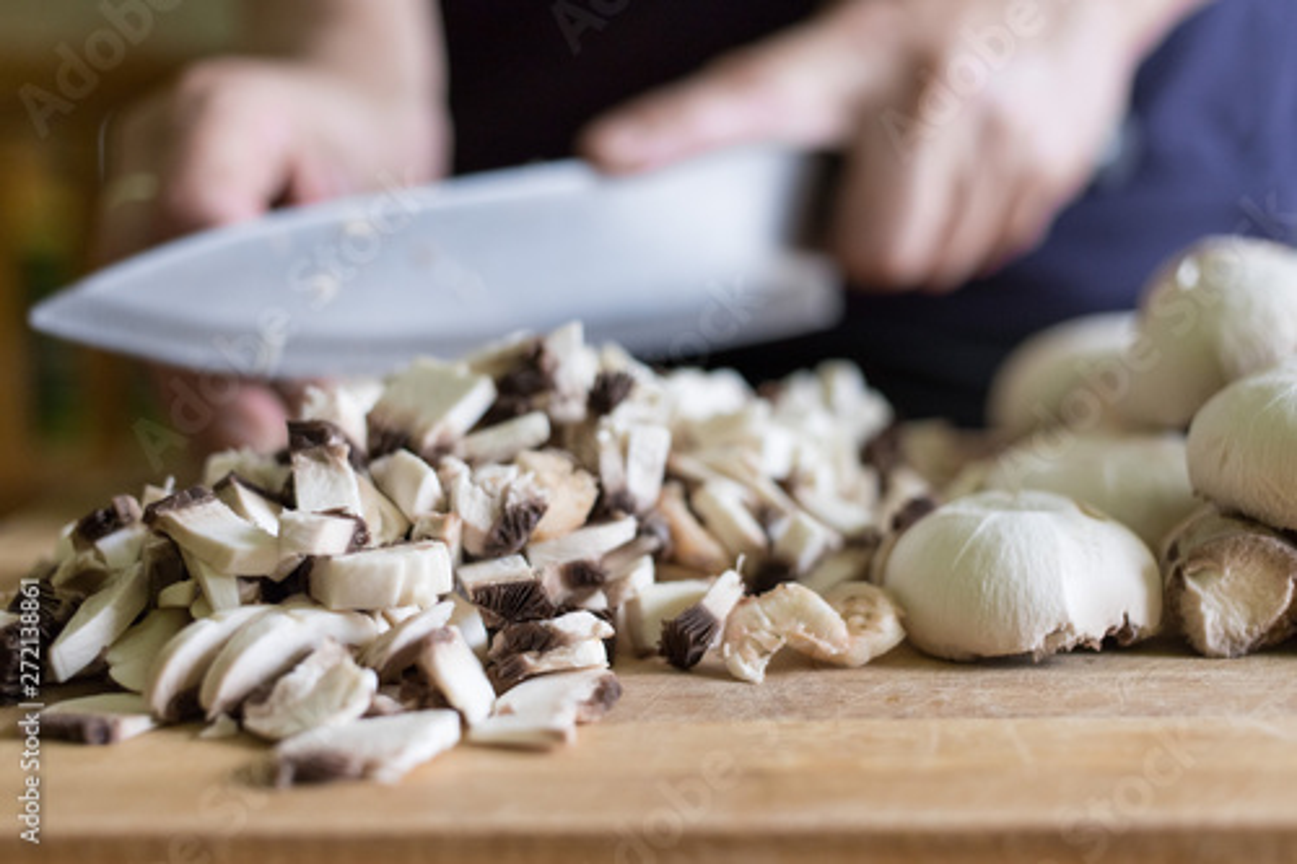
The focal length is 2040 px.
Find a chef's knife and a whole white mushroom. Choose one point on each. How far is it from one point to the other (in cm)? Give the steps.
Chef's knife: pixel (475, 273), depth ≈ 55.1 cm
Whole white mushroom: pixel (1023, 577), depth ≈ 39.9 cm
Gap in the image plane ≈ 13.9 cm
Depth gap = 55.1 - 39.9 = 15.2 cm
Total distance = √(gap in the image plane² + depth gap²) = √(13.9² + 15.2²) = 20.6 cm
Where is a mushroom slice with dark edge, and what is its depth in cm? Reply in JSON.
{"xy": [367, 748], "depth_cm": 36.7}
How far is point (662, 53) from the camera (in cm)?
62.5
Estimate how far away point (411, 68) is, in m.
0.632
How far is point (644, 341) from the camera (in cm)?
59.5
